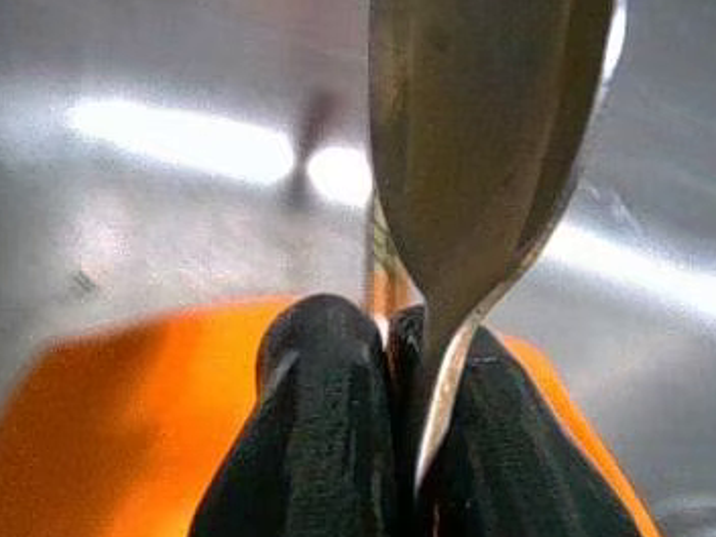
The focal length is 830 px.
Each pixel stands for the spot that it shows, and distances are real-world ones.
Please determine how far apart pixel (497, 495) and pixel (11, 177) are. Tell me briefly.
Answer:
Around 257 mm, point to point.
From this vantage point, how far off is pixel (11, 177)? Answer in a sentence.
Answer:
That's 278 mm.
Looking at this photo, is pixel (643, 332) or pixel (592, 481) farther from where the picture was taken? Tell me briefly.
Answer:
Pixel (643, 332).
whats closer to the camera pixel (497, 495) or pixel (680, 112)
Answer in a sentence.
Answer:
Pixel (497, 495) is nearer.
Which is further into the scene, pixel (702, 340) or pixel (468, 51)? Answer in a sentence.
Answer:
Pixel (702, 340) is more distant.
